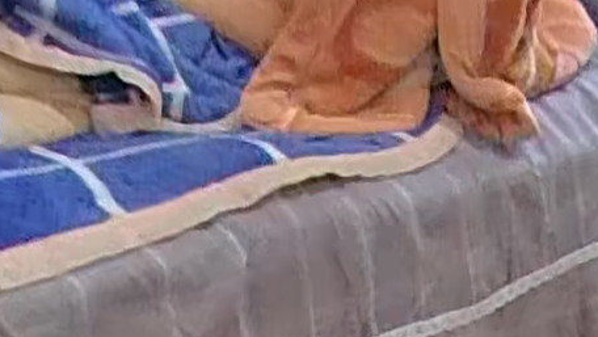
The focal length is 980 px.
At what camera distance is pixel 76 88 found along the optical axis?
0.72 m

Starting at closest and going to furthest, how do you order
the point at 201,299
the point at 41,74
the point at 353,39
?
1. the point at 201,299
2. the point at 41,74
3. the point at 353,39

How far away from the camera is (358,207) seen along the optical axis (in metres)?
0.69

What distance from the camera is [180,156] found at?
68.1cm

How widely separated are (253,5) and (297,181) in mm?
226

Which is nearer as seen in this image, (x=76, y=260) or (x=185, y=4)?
(x=76, y=260)

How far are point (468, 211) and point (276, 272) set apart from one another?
8.02 inches

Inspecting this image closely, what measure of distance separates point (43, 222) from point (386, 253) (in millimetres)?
242

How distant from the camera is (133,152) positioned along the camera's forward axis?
0.67 metres

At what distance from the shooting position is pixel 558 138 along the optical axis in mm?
853

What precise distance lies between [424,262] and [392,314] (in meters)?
0.05

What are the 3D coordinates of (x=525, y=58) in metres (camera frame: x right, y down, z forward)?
(0.200, -0.097, 0.860)

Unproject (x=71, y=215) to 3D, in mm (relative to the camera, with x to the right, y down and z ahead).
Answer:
(-134, 28, 589)

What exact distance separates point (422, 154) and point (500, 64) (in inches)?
4.51

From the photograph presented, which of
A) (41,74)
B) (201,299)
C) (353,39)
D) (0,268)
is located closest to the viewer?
(0,268)

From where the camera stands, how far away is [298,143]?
0.72m

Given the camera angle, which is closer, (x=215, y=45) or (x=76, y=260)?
(x=76, y=260)

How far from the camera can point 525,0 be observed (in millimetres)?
786

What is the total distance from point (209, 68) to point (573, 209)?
1.088ft

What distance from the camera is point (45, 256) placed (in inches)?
21.91

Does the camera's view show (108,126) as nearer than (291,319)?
No

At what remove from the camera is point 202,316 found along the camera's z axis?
23.90 inches

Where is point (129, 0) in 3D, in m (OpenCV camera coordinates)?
(-0.134, -0.133, 0.784)
